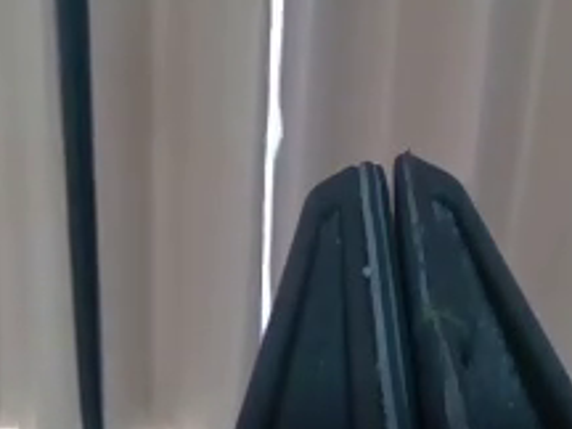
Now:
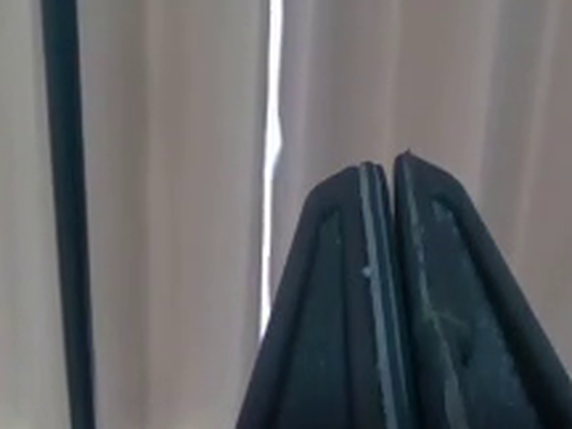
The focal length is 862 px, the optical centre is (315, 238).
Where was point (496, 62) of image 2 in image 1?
[490, 56]
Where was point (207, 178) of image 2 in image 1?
[210, 169]
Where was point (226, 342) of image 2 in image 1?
[229, 332]
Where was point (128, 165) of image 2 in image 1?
[133, 156]
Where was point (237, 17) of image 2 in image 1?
[239, 11]
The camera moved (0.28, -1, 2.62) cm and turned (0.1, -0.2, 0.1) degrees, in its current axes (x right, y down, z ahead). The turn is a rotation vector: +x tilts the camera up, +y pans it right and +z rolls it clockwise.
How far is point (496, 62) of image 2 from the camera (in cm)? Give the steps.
Match in image 1: (490, 56)
Lens distortion: small
With the camera's turn undone = (490, 56) rotated by (-0.1, 0.2, -0.1) degrees = (493, 57)
Shift in y = 57 - 62 = -5 px, too small to triangulate
Depth ~ 82.6 cm
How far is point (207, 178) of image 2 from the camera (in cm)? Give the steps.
Match in image 1: (210, 169)
Lens distortion: small
With the camera's turn undone = (210, 169) rotated by (-0.1, 0.2, -0.1) degrees = (213, 171)
Shift in y = 171 - 178 = -7 px, too small to triangulate
Depth ~ 88.6 cm
